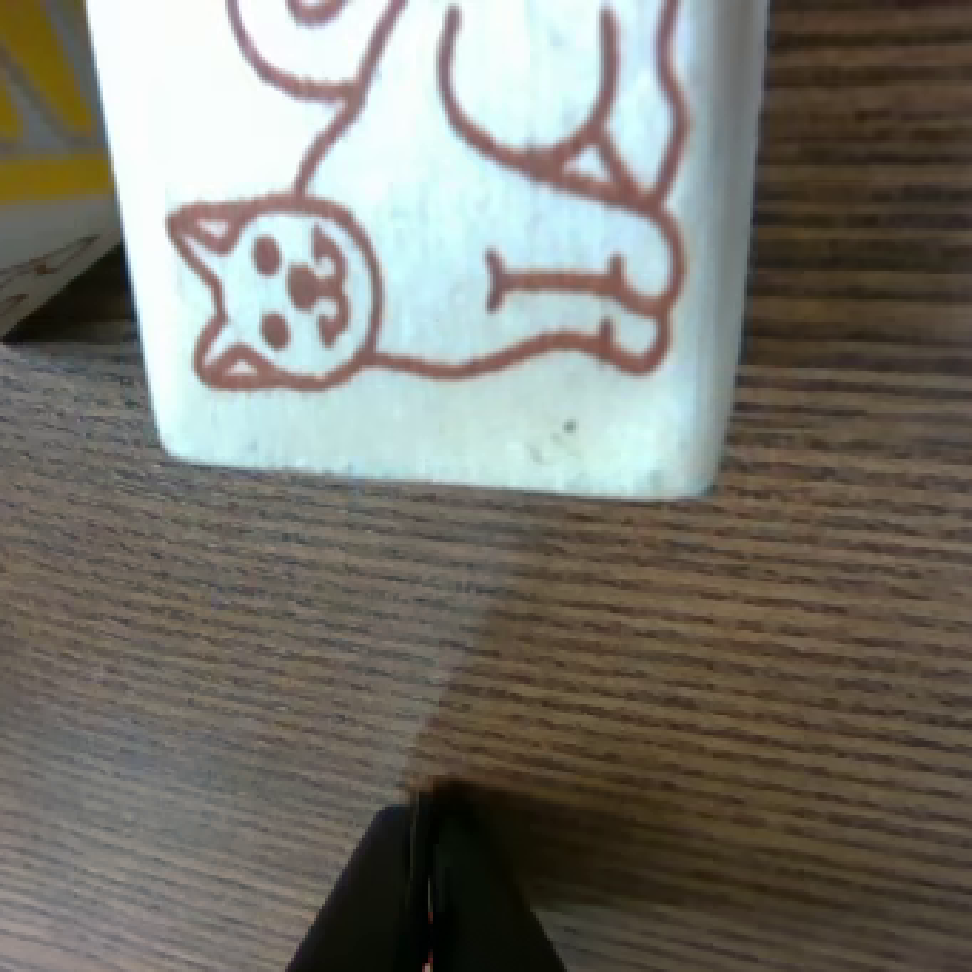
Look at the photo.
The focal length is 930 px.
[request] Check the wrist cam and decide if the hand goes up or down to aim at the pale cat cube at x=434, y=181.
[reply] Up.
